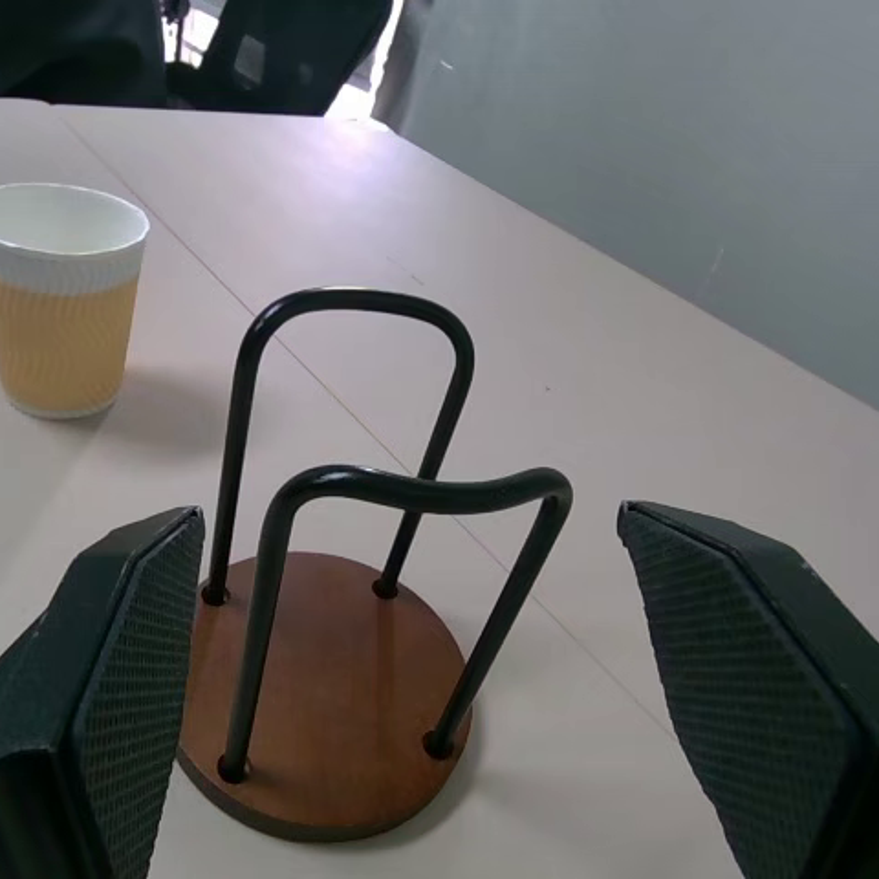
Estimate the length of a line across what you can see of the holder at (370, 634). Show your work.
Actual size ≈ 15.1 cm
Opposite edges: (338, 840), (424, 301)
Apparent size = √((424 - 338)² + (840 - 301)²) = 546 px
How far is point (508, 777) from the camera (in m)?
0.230
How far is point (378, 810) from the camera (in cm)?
20.4
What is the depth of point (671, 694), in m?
0.090
